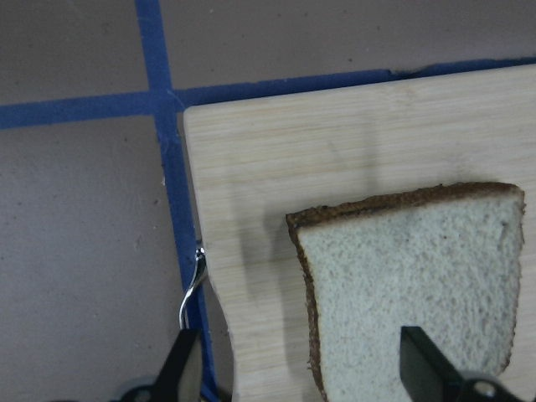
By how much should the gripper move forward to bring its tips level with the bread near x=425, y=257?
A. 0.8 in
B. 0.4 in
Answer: A.
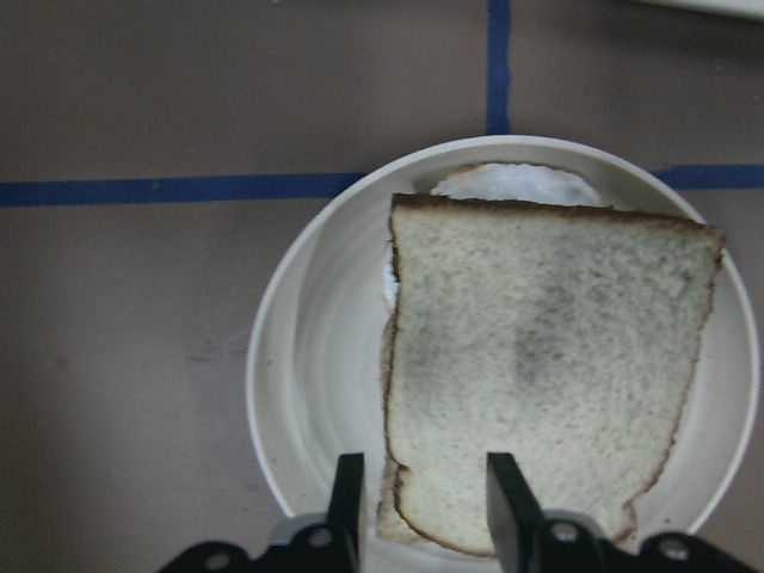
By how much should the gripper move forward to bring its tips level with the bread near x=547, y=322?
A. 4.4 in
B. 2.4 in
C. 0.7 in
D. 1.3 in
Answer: D.
